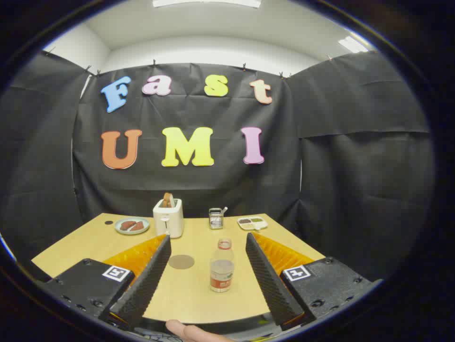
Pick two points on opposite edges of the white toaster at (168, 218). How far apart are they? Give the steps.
Real size ≈ 13.2 cm
Endpoints: (153, 218), (183, 218)
Size in pixels = 183 − 153 = 30 px
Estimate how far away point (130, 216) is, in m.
0.852
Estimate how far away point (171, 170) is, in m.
0.993
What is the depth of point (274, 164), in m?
1.077
